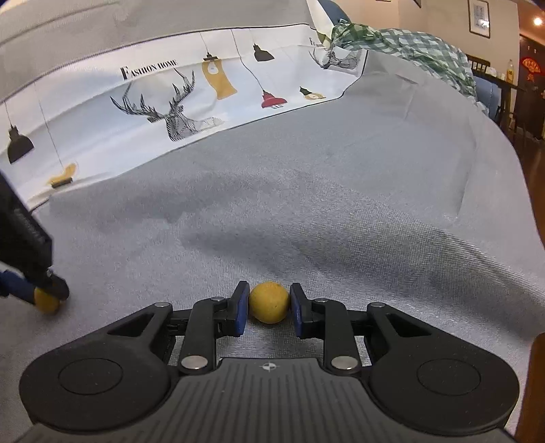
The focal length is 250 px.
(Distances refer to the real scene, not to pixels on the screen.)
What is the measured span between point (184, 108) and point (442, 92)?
0.634m

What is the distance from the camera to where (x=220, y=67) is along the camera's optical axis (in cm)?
48.7

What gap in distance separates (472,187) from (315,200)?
0.815ft

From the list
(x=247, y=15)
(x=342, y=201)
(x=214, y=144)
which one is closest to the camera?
(x=342, y=201)

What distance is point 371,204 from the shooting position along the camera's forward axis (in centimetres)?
16.8

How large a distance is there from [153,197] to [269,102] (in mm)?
423

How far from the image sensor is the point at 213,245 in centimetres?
19.0

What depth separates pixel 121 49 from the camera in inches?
13.13

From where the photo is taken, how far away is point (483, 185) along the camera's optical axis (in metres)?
0.262

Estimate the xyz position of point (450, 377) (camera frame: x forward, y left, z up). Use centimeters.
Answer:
(4.3, -4.4, -3.6)

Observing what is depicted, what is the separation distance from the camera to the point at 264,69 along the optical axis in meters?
0.556

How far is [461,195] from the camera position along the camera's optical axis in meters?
0.243

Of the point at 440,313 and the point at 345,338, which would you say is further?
the point at 440,313

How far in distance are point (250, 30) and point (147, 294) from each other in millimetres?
677

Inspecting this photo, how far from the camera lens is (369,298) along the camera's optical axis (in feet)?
0.468

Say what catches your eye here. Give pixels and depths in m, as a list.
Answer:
- white printed deer-and-lamp fabric (191, 102): 0.455 m

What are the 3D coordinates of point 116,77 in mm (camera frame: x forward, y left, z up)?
(343, 282, 280)

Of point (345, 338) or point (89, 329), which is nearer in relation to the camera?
point (345, 338)
